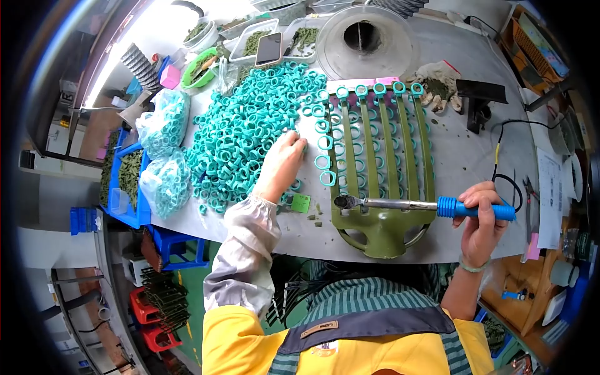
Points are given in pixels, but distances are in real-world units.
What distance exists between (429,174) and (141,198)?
946 mm

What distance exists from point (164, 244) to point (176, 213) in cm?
70.6

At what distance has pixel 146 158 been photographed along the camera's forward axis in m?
0.562

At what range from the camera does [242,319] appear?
0.232 m

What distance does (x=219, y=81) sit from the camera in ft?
1.564

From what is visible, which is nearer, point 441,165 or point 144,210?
point 441,165

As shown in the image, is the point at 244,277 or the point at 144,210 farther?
the point at 144,210

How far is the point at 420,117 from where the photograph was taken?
308mm

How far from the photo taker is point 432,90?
36.0cm

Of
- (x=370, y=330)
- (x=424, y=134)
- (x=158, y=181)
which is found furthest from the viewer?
(x=158, y=181)

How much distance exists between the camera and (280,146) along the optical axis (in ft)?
1.177

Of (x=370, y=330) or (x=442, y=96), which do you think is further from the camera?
(x=442, y=96)

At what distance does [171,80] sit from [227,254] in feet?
2.811

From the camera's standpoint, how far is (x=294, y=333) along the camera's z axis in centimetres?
24.8

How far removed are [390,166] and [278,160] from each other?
207 millimetres

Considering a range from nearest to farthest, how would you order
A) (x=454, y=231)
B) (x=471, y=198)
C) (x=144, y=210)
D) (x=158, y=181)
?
(x=471, y=198) < (x=454, y=231) < (x=158, y=181) < (x=144, y=210)

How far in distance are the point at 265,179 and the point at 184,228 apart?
0.408 m

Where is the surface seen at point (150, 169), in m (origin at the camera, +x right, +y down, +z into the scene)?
(-0.522, -0.088, 0.470)

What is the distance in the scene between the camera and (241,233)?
0.321 metres

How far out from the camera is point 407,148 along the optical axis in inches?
12.50

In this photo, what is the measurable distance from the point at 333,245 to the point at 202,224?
395mm

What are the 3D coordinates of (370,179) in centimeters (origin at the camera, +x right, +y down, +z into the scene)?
(11.1, -3.2, 33.6)

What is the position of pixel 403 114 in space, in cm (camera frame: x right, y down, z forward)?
(18.4, -15.9, 31.9)
